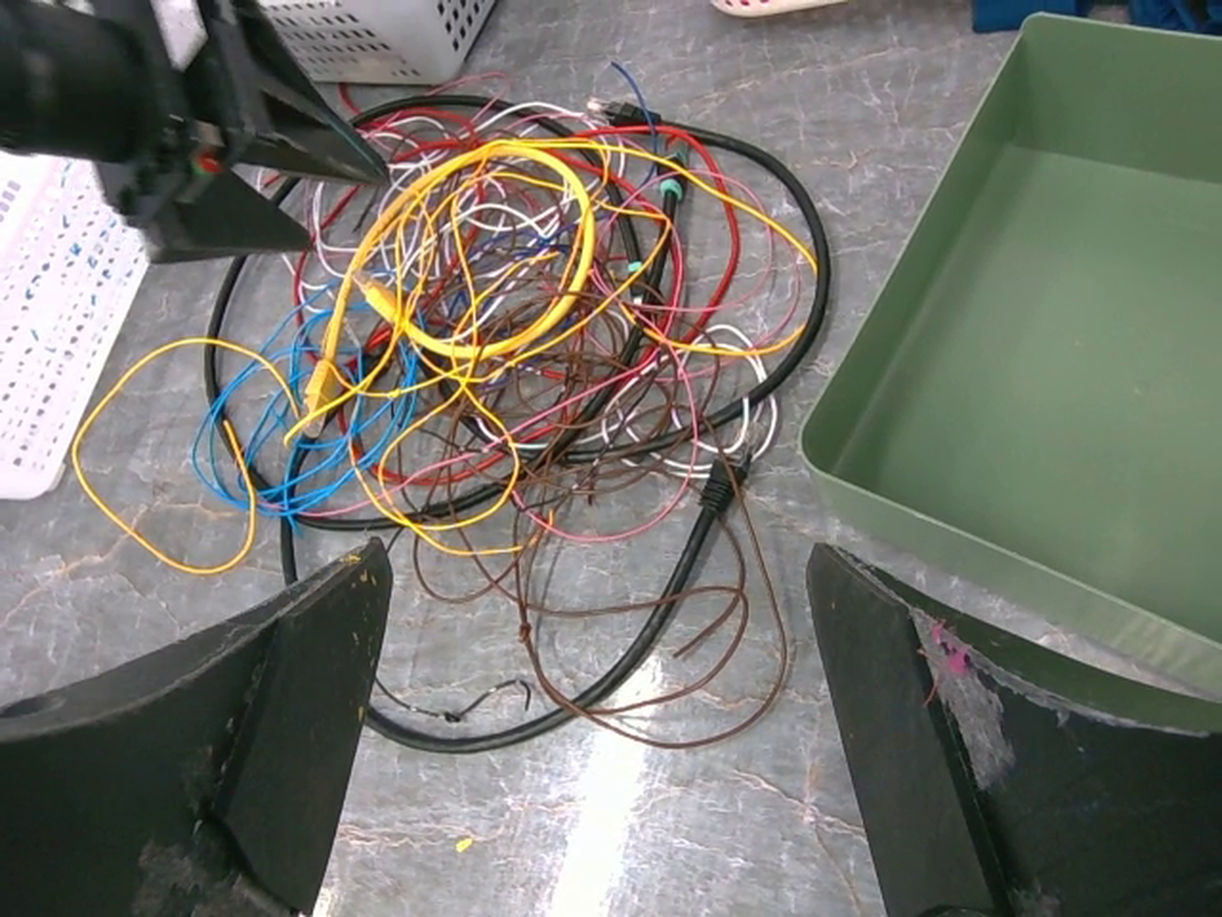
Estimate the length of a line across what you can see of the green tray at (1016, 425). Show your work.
Actual size ≈ 21.1 cm
Edge pixels: (1011, 50), (1011, 598)
Apparent size = 598 - 50 = 548 px
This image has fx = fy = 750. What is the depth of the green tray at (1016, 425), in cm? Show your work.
Distance from the camera = focal length × actual size / apparent size = 750 × 21.1 / 548 = 28.9 cm
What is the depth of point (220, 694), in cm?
8.4
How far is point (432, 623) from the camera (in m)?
0.355
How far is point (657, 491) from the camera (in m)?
0.336
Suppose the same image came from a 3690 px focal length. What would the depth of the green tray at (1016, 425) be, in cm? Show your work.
Distance from the camera = focal length × actual size / apparent size = 3690 × 21.1 / 548 = 142.1 cm
